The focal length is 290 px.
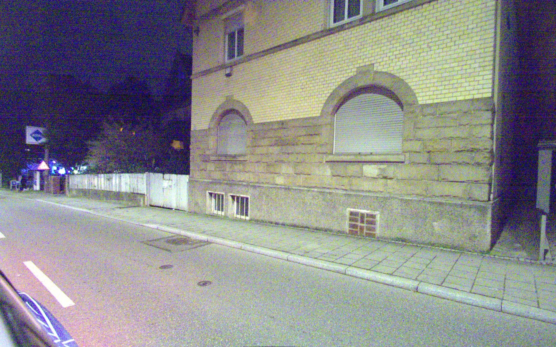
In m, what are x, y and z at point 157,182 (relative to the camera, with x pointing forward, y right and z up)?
(12.68, -5.08, -0.43)

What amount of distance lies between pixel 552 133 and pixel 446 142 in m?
6.82

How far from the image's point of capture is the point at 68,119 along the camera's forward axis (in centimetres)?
2701

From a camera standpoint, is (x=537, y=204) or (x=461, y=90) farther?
(x=537, y=204)

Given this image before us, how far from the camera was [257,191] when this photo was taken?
27.9ft

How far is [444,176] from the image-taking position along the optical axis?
540 cm

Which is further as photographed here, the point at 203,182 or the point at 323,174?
the point at 203,182

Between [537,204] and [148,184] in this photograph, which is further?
[148,184]

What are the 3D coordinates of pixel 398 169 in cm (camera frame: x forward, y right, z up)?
(595, 257, 6)

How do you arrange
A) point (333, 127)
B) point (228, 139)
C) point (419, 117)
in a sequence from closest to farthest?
point (419, 117) < point (333, 127) < point (228, 139)

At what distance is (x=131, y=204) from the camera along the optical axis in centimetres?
1405

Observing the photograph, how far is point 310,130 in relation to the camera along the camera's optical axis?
7323mm

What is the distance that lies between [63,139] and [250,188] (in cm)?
2691

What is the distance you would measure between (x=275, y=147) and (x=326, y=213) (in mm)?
2357

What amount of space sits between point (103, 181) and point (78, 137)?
17.8 meters

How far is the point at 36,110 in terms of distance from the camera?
2652cm

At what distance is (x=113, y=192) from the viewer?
52.7 ft

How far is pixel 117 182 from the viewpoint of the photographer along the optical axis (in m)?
15.5

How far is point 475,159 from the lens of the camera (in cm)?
509

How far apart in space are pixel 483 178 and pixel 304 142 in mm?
3864

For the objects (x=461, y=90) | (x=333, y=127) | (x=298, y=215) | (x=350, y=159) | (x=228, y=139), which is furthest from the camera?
(x=228, y=139)

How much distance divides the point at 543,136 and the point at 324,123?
31.7 ft

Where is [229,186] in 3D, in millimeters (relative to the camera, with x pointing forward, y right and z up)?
(9327, -1439, -426)
